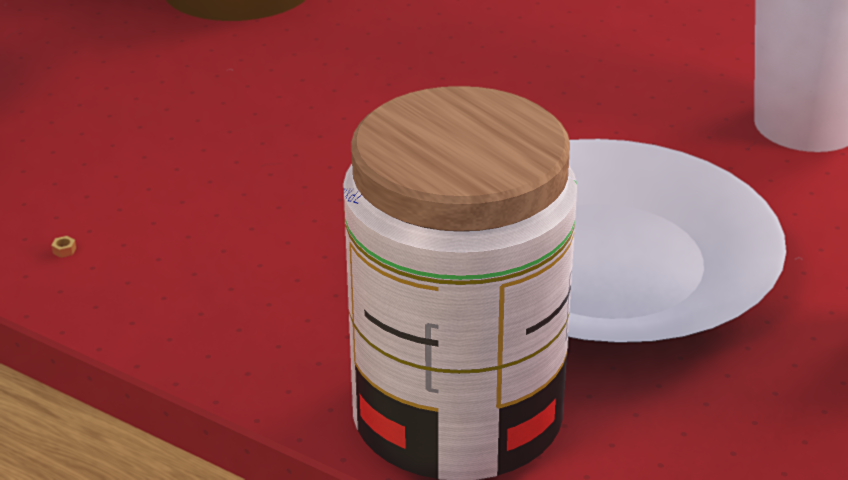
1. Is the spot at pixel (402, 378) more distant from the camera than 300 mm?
Yes
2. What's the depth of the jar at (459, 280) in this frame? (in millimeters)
About 558 mm.
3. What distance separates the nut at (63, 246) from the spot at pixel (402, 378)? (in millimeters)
About 234 mm apart.
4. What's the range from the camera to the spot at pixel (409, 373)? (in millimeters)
Maybe 589 mm.
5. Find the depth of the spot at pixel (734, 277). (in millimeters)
Roughly 711 mm.
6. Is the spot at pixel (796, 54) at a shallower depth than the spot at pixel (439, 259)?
No
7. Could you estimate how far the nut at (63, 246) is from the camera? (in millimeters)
Around 752 mm.
